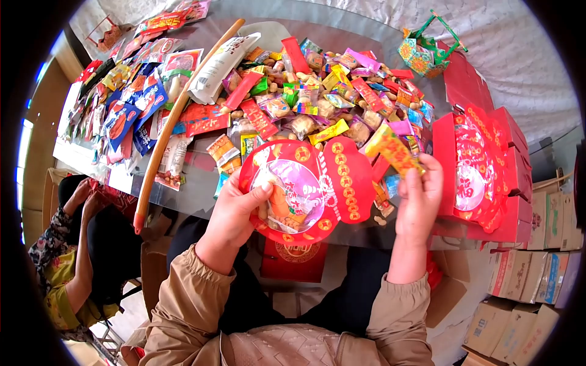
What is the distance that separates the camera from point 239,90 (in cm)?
33.4

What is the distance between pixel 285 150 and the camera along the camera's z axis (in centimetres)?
24.6

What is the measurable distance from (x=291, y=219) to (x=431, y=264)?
0.840 meters

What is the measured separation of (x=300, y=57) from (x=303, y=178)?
0.298 meters

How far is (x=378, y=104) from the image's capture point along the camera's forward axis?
370 mm

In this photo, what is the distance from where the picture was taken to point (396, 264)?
0.906 ft

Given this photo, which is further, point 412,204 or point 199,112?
point 199,112

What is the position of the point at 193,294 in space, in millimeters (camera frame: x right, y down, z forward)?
(-170, 168, 218)

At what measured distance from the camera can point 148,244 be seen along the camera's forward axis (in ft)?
1.582

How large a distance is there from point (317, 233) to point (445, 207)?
0.290m

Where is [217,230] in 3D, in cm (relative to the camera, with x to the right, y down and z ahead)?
(-12.1, 6.2, 24.0)

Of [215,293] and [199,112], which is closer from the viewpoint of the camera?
[215,293]

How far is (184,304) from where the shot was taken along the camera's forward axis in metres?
0.216

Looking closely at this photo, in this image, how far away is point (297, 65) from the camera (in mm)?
364

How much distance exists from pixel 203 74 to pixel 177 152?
16.9cm

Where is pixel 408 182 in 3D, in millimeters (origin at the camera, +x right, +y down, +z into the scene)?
(148, -5, 236)

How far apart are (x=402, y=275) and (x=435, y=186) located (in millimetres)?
157

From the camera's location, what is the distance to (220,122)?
1.100 ft

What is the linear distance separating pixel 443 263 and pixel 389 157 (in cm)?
84.5

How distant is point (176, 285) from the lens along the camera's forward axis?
0.717 feet
